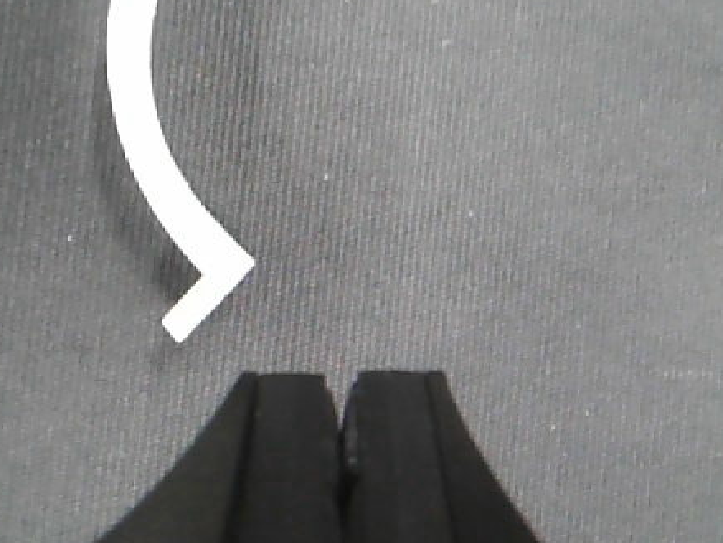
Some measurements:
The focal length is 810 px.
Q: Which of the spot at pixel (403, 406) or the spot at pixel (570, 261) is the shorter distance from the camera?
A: spot at pixel (403, 406)
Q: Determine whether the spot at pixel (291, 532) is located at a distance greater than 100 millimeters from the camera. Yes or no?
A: No
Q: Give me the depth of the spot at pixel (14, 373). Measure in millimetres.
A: 230
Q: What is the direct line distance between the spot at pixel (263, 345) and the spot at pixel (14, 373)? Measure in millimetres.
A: 70
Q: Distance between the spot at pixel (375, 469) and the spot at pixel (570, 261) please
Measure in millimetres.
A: 189
